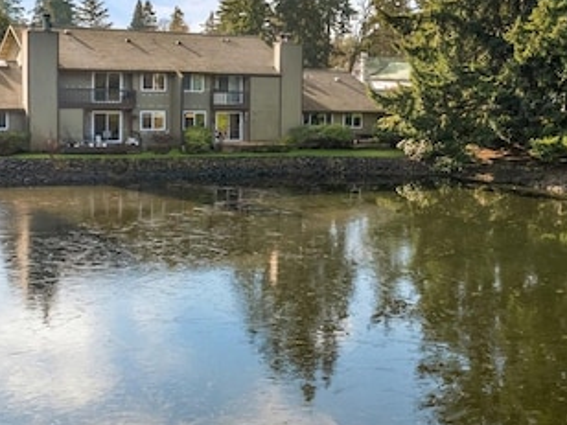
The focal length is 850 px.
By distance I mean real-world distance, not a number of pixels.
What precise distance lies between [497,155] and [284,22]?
25.2 metres

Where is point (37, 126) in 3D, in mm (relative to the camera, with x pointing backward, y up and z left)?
(-44802, 4310, 12123)

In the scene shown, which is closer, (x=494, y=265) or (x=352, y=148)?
(x=494, y=265)

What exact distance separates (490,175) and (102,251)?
2435 centimetres

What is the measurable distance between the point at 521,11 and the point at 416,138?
332 inches

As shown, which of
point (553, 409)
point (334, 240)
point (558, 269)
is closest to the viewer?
point (553, 409)

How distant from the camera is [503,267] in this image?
20.5m

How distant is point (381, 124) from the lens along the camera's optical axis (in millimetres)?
43992

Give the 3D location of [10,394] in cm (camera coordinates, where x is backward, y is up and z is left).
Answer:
(-1238, -253, 373)

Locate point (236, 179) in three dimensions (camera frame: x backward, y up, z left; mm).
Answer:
(-41042, 1563, 2153)

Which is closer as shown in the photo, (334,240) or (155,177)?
(334,240)

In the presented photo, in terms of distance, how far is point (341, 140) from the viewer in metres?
47.9

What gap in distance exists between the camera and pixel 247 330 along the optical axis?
1542 cm

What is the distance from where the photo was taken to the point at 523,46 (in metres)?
38.1

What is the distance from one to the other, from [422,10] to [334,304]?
93.8 ft

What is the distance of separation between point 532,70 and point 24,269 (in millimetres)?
27641

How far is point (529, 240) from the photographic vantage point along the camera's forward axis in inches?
960

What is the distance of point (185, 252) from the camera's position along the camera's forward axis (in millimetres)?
22461

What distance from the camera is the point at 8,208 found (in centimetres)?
3064

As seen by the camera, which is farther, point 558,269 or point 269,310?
point 558,269

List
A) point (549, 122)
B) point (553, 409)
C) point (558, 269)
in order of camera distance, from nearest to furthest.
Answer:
1. point (553, 409)
2. point (558, 269)
3. point (549, 122)

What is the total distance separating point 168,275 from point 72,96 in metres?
27.9

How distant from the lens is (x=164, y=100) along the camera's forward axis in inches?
1880
